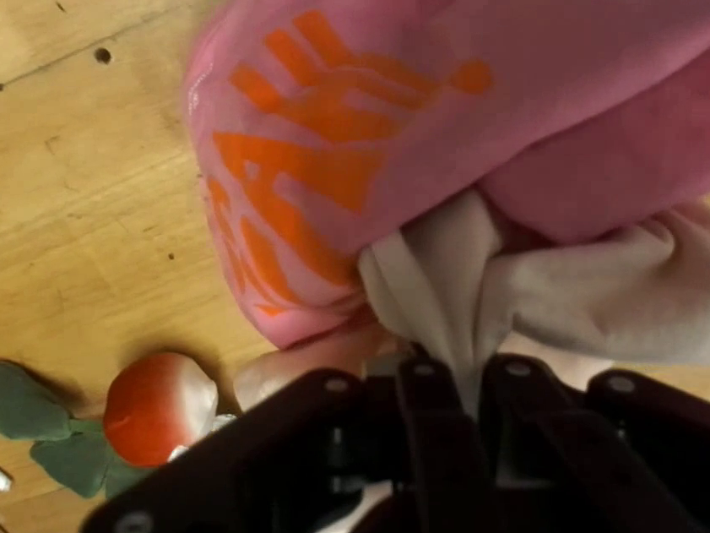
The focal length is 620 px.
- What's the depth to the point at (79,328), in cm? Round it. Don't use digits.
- Forty-five centimetres
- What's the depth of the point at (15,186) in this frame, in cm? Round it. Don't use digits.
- Forty centimetres
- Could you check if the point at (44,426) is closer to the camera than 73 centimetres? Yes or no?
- Yes
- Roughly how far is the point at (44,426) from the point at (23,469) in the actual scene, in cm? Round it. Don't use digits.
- Ten centimetres
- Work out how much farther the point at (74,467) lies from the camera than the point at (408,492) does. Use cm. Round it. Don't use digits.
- Forty centimetres
